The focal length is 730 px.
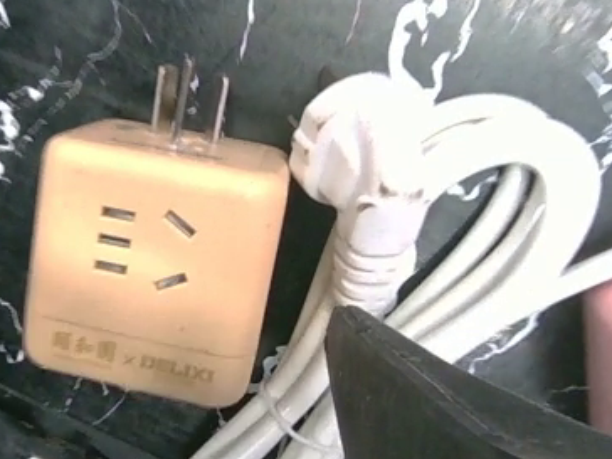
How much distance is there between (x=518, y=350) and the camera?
22.8 cm

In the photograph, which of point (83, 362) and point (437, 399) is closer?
point (437, 399)

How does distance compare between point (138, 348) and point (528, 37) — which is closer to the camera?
point (138, 348)

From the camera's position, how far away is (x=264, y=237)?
0.167m

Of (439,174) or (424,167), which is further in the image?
(439,174)

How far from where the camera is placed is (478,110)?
8.04 inches

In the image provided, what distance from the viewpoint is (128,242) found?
0.163 meters

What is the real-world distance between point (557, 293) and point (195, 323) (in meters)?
0.099

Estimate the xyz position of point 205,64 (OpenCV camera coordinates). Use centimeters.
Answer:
(-2.9, -4.7, 20.8)

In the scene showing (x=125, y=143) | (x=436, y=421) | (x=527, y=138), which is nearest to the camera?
(x=436, y=421)

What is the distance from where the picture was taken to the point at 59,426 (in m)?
0.237

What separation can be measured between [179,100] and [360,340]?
0.106 m

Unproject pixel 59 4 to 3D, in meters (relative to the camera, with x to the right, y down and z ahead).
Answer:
(-0.072, -0.066, 0.204)

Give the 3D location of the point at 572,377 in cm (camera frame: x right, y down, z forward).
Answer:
(7.5, 4.3, 22.9)

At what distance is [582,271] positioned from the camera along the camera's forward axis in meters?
0.208

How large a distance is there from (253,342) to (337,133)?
5.3 cm

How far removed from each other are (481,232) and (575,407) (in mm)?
63

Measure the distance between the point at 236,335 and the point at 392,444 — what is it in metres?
0.064

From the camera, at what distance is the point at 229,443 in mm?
214

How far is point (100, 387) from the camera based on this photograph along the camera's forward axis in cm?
23.2

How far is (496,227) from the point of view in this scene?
211mm

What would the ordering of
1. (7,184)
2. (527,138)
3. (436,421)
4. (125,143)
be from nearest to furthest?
1. (436,421)
2. (125,143)
3. (527,138)
4. (7,184)

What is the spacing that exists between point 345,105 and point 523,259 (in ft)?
0.202
